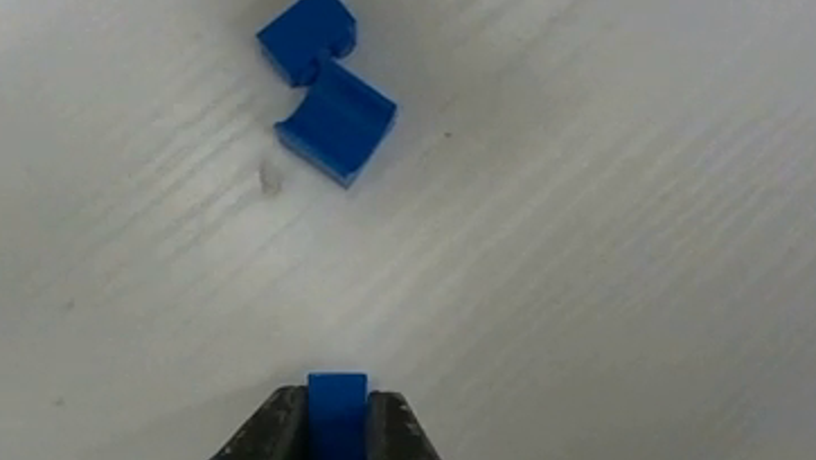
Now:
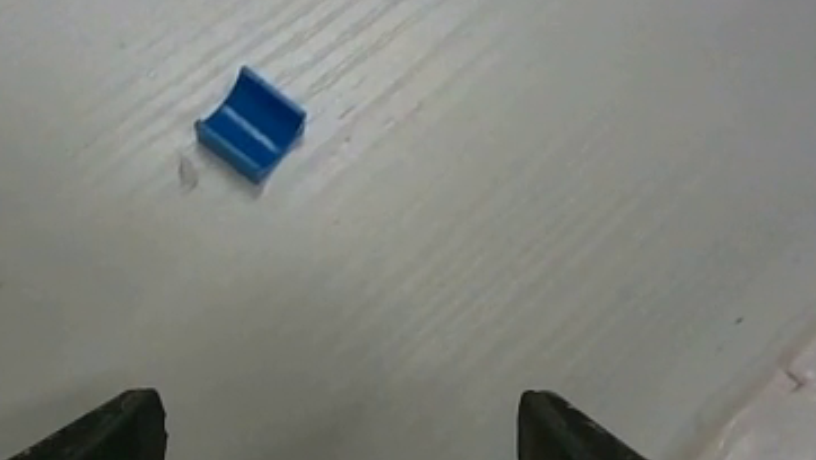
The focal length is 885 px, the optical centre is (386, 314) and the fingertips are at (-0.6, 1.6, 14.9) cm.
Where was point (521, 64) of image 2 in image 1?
[652, 38]
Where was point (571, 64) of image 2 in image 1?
[712, 35]
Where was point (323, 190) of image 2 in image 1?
[420, 192]
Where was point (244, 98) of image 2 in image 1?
[327, 92]
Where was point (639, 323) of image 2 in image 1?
[785, 342]
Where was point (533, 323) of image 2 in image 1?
[658, 342]
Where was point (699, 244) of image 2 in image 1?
out of view
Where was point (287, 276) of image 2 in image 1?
[380, 290]
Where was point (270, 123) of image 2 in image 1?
[358, 118]
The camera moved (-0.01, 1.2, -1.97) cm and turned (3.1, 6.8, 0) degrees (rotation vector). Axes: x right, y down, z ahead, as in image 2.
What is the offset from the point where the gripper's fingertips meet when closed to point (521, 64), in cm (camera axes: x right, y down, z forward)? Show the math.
Same point in image 1: (652, 38)
Lens distortion: small
Without the rotation = (652, 38) rotated by (-3.1, -6.8, 0) degrees = (538, 97)
Shift in y = 97 - 64 = 33 px
Pixels from centre = 97 - 314 = -217 px
Depth = (focal length * move down - pixels from centre * move ahead) / shift = (885 * 1.2 - (-217) * (-1.97)) / 33 = (1062 - 427.49) / 33 = 634.51 / 33 = 19.2 cm
Right of the camera = (x - centre x) * depth / focal length = (521 - 386) * 19.2 / 885 = 2.9 cm
Down from the camera = (y - centre y) * depth / focal length = (64 - 314) * 19.2 / 885 = -5.4 cm
From the fingertips = (right, down, depth) - fingertips = (2.9, -5.4, 19.2) - (-0.6, 1.6, 14.9) = (3.5, -7.0, 4.3) cm
Between the fingers? no
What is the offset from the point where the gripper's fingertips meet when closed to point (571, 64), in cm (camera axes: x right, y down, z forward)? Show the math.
Same point in image 1: (712, 35)
Lens distortion: small
Without the rotation = (712, 35) rotated by (-3.1, -6.8, 0) degrees = (593, 96)
Shift in y = 96 - 64 = 32 px
Pixels from centre = 96 - 314 = -218 px
Depth = (focal length * move down - pixels from centre * move ahead) / shift = (885 * 1.2 - (-218) * (-1.97)) / 32 = (1062 - 429.46) / 32 = 632.54 / 32 = 19.8 cm
Right of the camera = (x - centre x) * depth / focal length = (571 - 386) * 19.8 / 885 = 4.1 cm
Down from the camera = (y - centre y) * depth / focal length = (64 - 314) * 19.8 / 885 = -5.6 cm
From the fingertips = (right, down, depth) - fingertips = (4.1, -5.6, 19.8) - (-0.6, 1.6, 14.9) = (4.7, -7.2, 4.9) cm
Between the fingers? no
